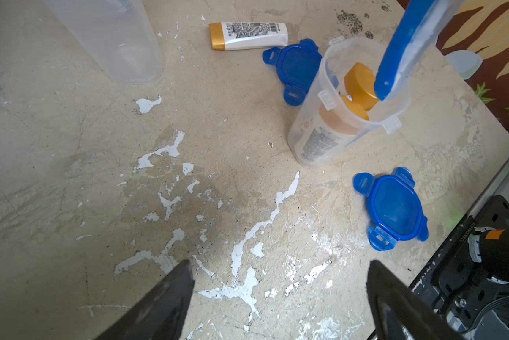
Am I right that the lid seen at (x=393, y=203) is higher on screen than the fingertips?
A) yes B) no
A
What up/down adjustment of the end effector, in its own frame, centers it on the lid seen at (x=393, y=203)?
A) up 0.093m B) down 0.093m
B
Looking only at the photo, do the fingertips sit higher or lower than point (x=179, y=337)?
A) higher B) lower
A
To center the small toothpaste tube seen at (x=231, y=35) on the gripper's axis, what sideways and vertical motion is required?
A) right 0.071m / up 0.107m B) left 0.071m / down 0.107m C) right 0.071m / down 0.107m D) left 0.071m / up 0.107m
D
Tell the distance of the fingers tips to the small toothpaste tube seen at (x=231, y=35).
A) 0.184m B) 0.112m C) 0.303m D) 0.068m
C
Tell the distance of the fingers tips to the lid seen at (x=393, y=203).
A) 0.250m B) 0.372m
A
